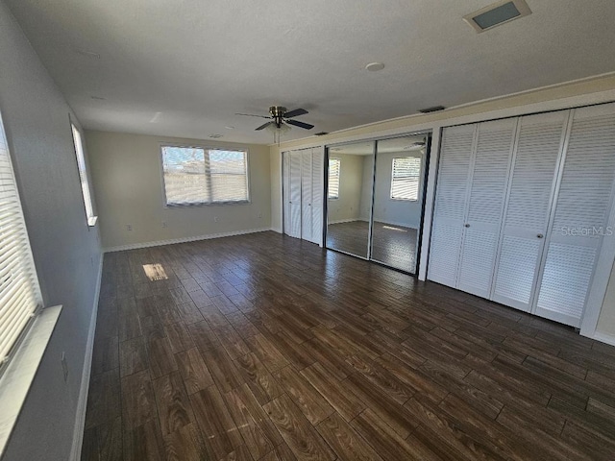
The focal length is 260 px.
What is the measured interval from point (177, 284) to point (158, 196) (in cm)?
281

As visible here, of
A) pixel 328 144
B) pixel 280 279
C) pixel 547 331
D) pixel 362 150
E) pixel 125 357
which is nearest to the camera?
pixel 125 357

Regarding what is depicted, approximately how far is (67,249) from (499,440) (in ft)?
10.3

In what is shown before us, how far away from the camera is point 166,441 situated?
147 cm

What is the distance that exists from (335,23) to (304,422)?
2454mm

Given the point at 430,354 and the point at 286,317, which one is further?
the point at 286,317

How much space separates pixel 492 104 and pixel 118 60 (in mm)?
3667

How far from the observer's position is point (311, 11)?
144 cm

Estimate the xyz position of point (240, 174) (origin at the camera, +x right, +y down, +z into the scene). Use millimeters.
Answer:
(-1715, -1444, 6578)

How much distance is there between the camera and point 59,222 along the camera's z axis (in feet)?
5.87

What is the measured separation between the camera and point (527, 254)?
9.29 ft

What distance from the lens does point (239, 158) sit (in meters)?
6.48

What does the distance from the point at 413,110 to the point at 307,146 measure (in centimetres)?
265

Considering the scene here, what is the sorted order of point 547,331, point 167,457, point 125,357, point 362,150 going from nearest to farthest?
point 167,457, point 125,357, point 547,331, point 362,150

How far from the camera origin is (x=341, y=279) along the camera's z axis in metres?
3.81

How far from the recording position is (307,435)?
1.51 meters

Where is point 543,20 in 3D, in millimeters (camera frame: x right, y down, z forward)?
(1375, -1224, 1493)

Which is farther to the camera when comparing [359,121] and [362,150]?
[362,150]

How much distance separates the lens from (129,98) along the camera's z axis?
2910 millimetres

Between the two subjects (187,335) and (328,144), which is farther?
(328,144)

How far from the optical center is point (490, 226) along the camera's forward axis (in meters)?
3.08

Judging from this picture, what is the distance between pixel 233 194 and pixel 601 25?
6193 millimetres

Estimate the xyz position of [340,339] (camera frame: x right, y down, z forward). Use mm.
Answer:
(311, 1023, 2402)
